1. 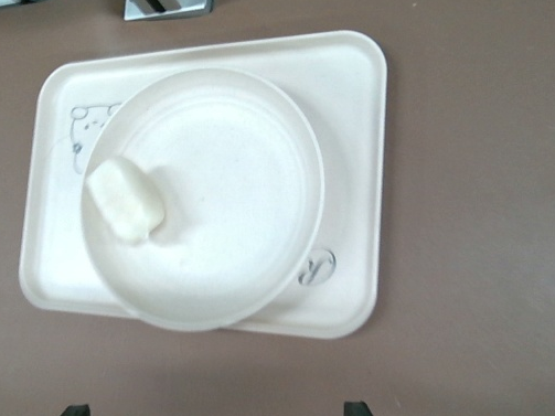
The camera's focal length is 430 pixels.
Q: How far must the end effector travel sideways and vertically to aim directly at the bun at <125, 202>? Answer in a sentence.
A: The planar move that aligns the end effector with the bun at <125, 202> is 7.4 centimetres to the left and 8.1 centimetres up.
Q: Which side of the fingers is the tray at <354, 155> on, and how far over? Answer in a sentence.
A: The left/right gap between the gripper fingers and the tray at <354, 155> measures 8.8 centimetres to the right.
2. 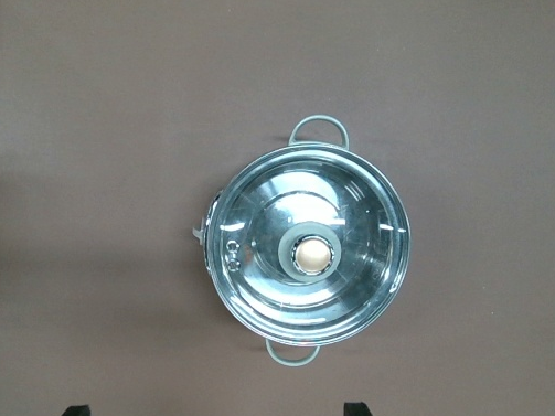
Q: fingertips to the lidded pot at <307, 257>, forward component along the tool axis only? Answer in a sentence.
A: For the fingertips to be even with the lidded pot at <307, 257>, the arm must advance 29.5 centimetres.
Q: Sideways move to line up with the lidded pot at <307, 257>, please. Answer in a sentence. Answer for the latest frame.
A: The lateral offset of the lidded pot at <307, 257> from the gripper fingertips is 7.8 centimetres to the right.
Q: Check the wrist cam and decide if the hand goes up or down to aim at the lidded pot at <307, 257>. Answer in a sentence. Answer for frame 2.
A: To aim directly at the lidded pot at <307, 257>, the end effector must shift, in its own camera frame, up.
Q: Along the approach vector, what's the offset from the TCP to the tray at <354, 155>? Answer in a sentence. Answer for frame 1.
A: Along the tool axis, the tray at <354, 155> sits beyond the tool tip by 14.9 centimetres.
